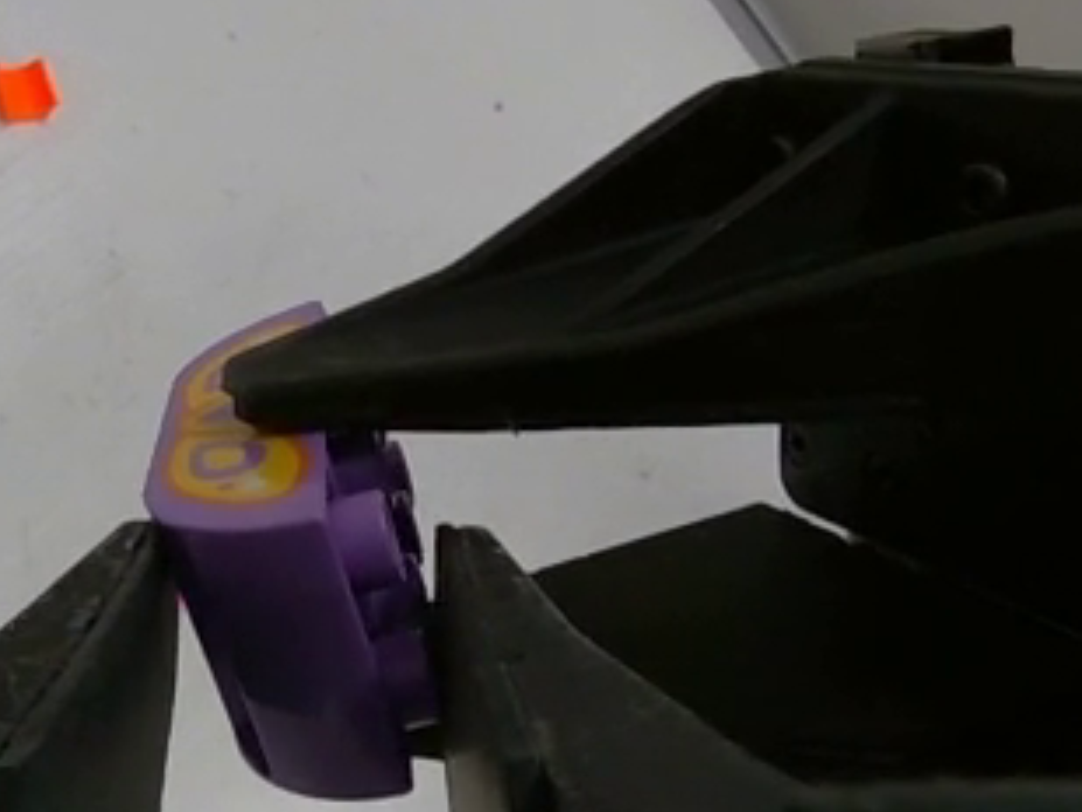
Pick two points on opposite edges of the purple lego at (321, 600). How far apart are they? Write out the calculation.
Real span: about 4.9 cm
Edge pixels: (222, 344), (395, 791)
Span in pixels = sqrt((395 - 222)^2 + (791 - 344)^2) = 479 px
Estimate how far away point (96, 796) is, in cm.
10.1
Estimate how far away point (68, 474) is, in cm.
37.9
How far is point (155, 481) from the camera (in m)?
0.136
